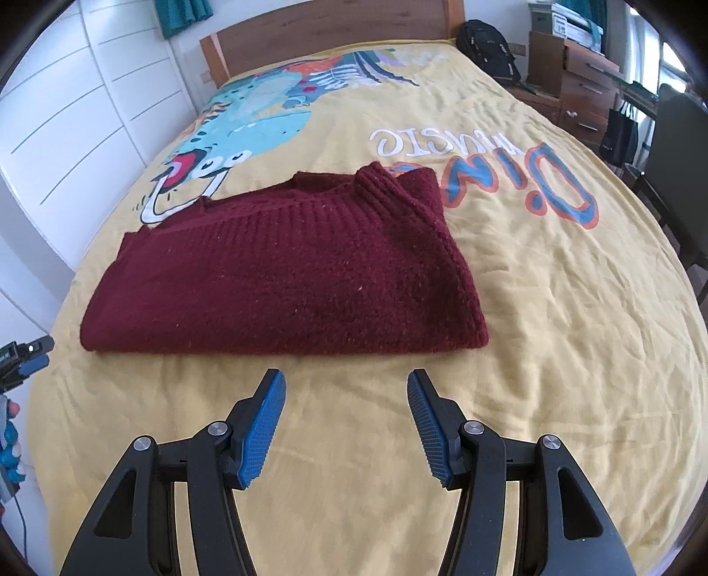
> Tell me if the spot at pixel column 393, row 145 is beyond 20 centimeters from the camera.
Yes
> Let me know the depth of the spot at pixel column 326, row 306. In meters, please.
Depth: 0.212 meters.
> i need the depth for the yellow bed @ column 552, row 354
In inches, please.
The depth is 7.0 inches.
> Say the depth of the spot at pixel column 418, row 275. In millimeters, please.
Roughly 211 millimeters.
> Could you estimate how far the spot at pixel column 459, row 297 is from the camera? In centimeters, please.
Somewhere near 19.3 centimeters.
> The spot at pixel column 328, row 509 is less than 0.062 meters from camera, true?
No
